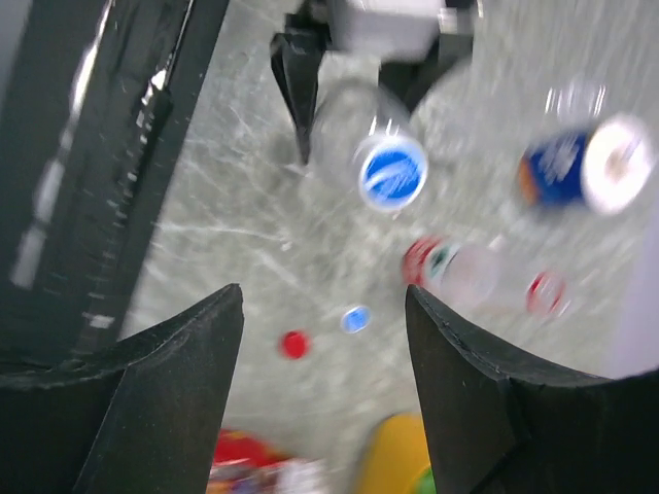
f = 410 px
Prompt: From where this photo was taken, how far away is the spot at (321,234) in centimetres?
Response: Approximately 46.9 cm

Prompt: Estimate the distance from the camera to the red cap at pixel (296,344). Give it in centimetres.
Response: Approximately 46.0 cm

